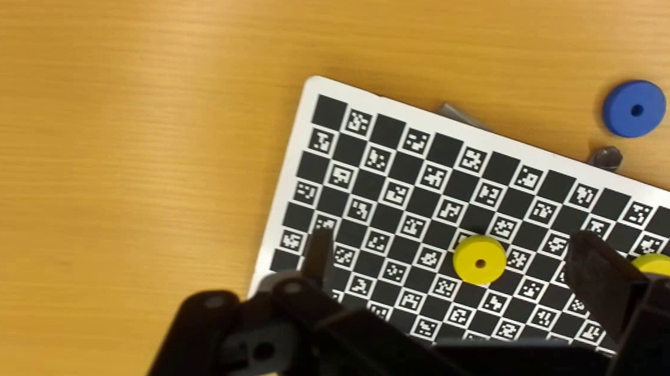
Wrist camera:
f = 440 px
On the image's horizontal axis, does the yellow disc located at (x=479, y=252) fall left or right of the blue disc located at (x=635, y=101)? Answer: Left.
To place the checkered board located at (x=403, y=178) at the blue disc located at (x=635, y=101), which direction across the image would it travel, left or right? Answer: Right.
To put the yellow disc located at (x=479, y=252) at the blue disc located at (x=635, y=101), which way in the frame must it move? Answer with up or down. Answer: Up.
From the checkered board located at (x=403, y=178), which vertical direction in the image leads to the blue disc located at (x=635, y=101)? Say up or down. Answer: Up.
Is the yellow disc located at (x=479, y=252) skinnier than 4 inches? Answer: Yes.
